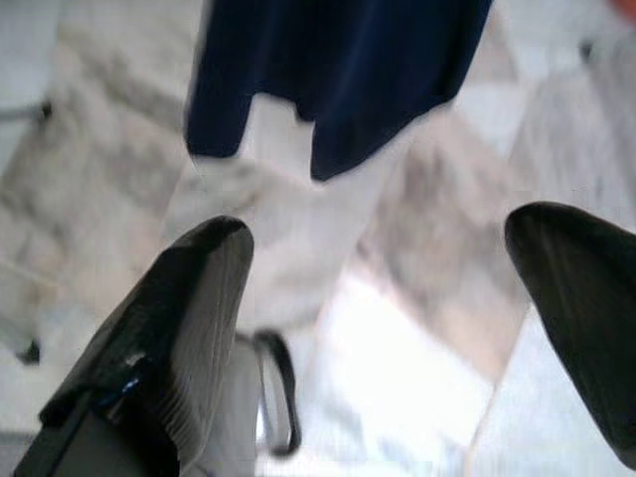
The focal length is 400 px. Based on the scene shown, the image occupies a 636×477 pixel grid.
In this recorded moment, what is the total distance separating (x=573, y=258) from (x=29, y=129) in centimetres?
97.2

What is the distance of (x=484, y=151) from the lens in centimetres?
73.5

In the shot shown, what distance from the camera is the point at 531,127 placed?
76.3cm

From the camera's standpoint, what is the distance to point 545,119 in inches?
30.41

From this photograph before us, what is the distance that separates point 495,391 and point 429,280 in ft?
0.666

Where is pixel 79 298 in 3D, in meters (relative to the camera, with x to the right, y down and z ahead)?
(-0.399, 0.109, 0.671)

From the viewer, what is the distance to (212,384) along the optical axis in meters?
0.070

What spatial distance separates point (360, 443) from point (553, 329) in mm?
619

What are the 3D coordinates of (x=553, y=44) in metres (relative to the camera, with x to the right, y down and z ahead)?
(0.488, -0.392, 0.825)

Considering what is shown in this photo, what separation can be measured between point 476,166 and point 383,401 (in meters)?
0.440

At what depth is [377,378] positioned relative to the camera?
2.111ft

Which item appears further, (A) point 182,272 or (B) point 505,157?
(B) point 505,157

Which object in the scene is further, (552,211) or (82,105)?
(82,105)

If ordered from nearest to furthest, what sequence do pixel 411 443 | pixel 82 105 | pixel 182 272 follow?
pixel 182 272 → pixel 411 443 → pixel 82 105

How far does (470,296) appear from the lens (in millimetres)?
673

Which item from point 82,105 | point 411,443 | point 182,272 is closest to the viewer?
point 182,272

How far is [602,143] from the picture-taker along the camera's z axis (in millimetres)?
772

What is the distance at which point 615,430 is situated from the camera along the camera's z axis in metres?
0.070

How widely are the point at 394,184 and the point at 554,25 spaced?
51.6 centimetres

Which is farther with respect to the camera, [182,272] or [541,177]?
[541,177]

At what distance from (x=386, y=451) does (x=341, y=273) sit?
0.938 ft

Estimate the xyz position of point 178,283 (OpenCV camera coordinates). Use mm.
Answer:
(-22, 8, 64)

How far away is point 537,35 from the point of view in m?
0.828
